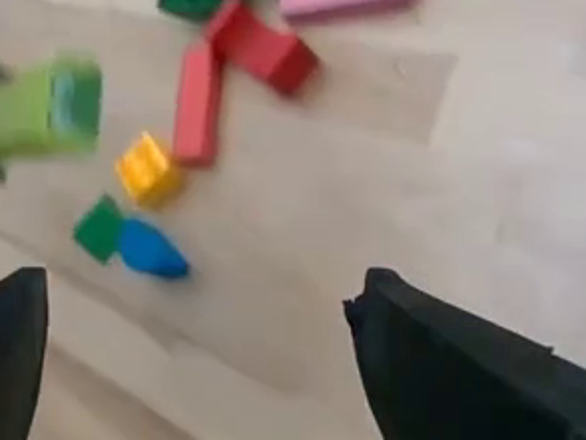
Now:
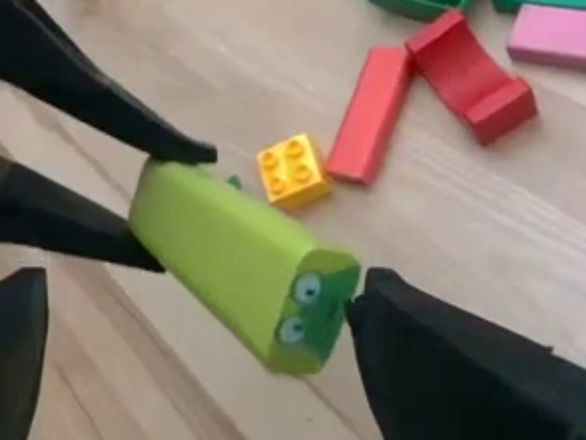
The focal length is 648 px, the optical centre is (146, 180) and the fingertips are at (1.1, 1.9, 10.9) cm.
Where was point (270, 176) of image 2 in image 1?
[128, 178]
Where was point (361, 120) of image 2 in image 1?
[189, 108]
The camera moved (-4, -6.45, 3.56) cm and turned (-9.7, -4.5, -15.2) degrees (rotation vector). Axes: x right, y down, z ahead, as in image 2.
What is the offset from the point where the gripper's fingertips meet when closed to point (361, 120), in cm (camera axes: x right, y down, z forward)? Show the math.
In image 1: (189, 108)
Lens distortion: small
Corrected for the turn = (189, 108) rotated by (9.7, 4.5, 15.2) degrees = (275, 15)
Parallax in y = 15 - 120 = -105 px
Pixels from centre = 15 - 180 = -165 px
Depth = (focal length · move down - pixels from centre · move ahead) / parallax = (648 · (-6.45) - (-165) · 3.56) / (-105) = (-4179.6 - (-587.4)) / (-105) = -3592.2 / (-105) = 34.2 cm
Right of the camera = (x - centre x) · depth / focal length = (361 - 146) · 34.2 / 648 = 11.3 cm
Down from the camera = (y - centre y) · depth / focal length = (120 - 180) · 34.2 / 648 = -3.2 cm
Offset = (right, down, depth) - fingertips = (11.3, -3.2, 34.2) - (1.1, 1.9, 10.9) = (10.2, -5.1, 23.3) cm
Between the fingers? no
